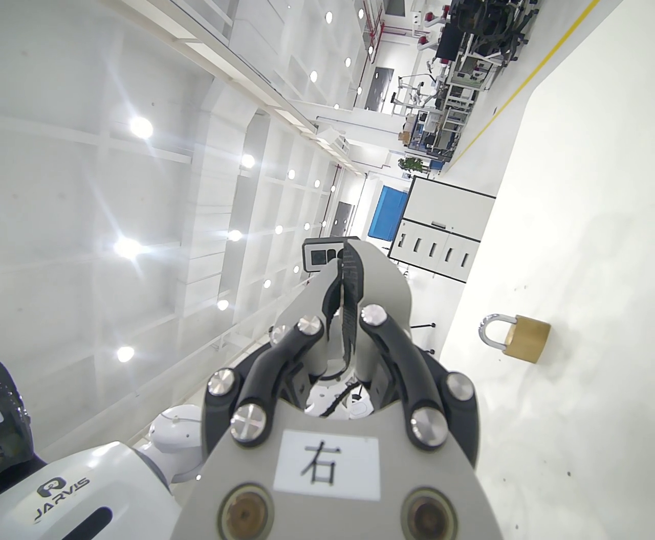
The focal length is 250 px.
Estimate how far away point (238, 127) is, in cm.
354.6
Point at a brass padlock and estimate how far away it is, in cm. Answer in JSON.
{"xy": [526, 338], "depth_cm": 23.6}
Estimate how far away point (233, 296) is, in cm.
468.6
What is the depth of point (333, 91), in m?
5.389
